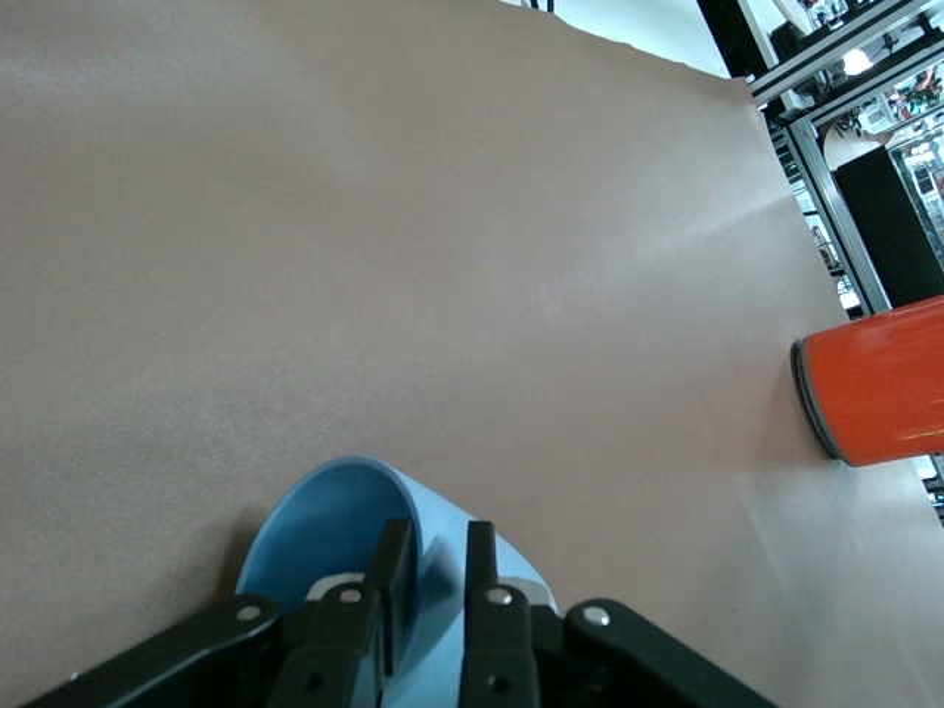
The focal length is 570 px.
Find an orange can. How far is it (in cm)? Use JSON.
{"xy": [866, 375], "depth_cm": 64.1}
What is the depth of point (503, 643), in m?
0.101
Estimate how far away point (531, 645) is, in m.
0.104
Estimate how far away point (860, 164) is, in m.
1.456
